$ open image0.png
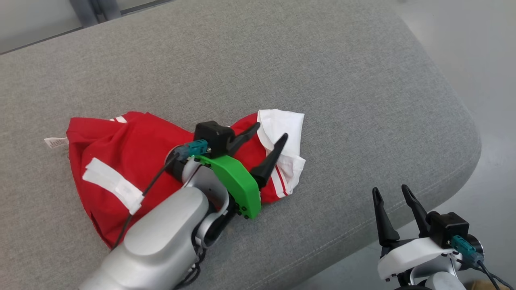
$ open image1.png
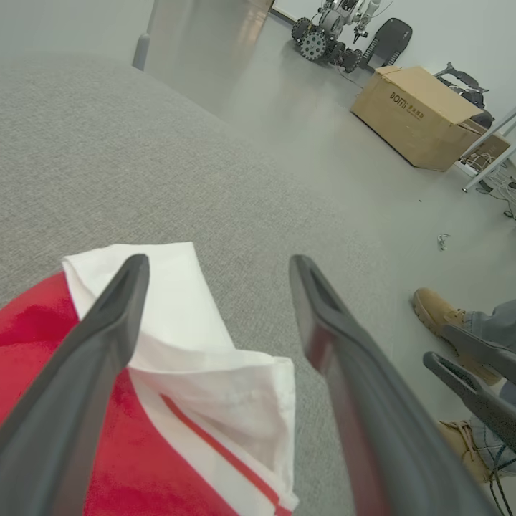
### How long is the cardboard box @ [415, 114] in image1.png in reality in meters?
0.72 metres

